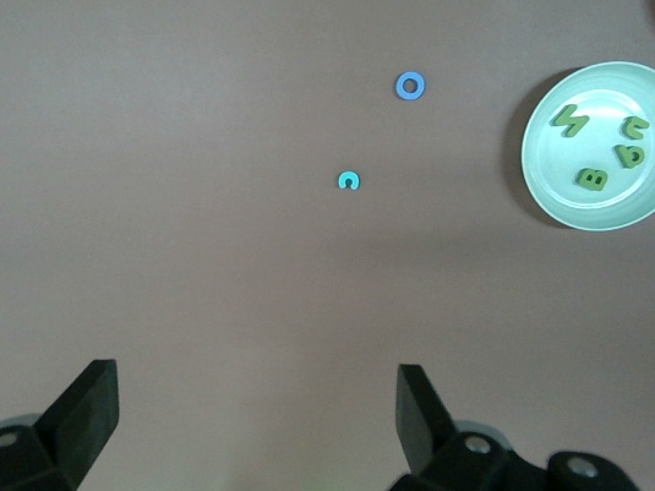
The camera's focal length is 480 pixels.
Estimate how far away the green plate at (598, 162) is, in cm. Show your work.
Physical span ~ 19.6 cm
Edge pixels: (598, 64), (598, 230)
Span in the image = 230 - 64 = 166 px
Distance from the camera = focal length * physical span / span in the image = 480 * 19.6 / 166 = 56.7 cm
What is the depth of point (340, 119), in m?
0.583
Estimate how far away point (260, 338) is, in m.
0.639
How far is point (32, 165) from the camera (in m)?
0.606
